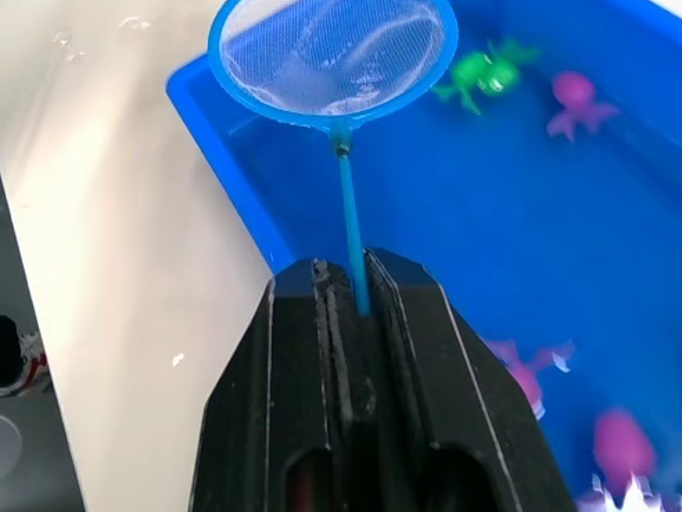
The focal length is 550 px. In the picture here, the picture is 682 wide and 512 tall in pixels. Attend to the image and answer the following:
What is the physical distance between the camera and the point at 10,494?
0.36m

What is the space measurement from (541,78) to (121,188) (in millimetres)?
255

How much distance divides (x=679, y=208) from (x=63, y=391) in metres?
0.31

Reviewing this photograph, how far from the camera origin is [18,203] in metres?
0.35

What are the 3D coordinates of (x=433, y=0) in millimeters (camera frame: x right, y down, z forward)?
(29, -82, 169)

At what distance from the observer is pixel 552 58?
0.891ft

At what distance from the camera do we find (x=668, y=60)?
0.22m

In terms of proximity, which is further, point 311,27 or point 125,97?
point 125,97

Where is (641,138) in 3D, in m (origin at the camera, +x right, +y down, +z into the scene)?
(0.137, -0.054, 0.248)

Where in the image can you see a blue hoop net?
[330,39]

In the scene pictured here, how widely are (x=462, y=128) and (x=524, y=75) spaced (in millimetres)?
45

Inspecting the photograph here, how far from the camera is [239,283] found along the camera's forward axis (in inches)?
11.01

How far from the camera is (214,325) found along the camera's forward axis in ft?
0.90

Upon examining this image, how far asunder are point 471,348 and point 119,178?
12.69 inches

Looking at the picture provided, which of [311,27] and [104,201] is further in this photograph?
[104,201]

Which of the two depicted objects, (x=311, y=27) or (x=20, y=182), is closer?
(x=311, y=27)

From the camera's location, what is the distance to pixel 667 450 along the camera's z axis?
0.20 metres

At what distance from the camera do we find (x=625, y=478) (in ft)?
0.63
